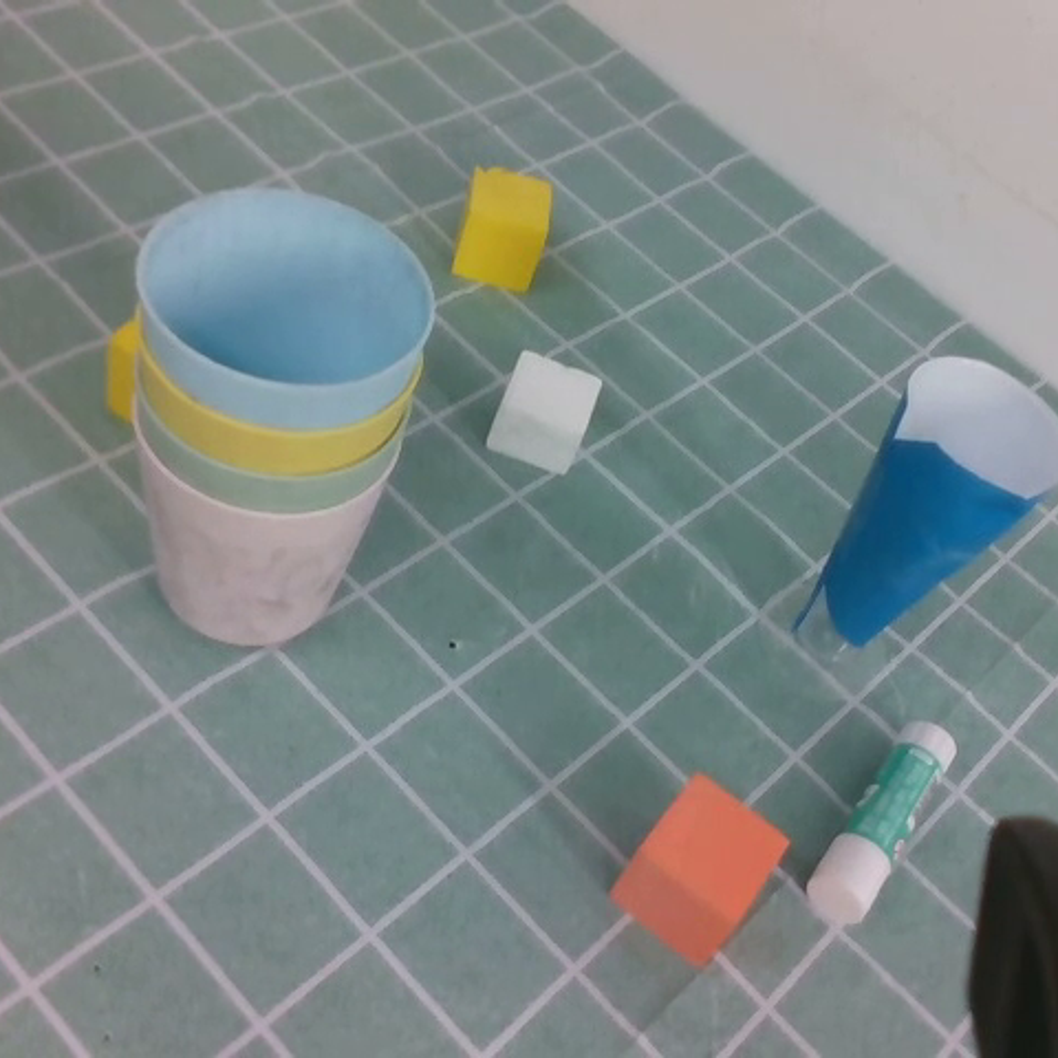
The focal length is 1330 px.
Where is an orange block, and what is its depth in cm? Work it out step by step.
Location: (704, 869)
Opposite edges: (654, 934), (746, 808)
Size in the image = √((746 - 654)² + (934 - 808)²) = 156 px
Actual size ≈ 4.8 cm
Distance from the camera = focal length × actual size / size in the image = 1330 × 4.8 / 156 = 40.9 cm
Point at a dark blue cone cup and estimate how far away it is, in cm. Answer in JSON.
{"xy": [926, 516], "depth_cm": 41.7}
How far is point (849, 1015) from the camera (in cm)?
41.5
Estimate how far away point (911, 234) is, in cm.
66.6
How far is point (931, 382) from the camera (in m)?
0.423
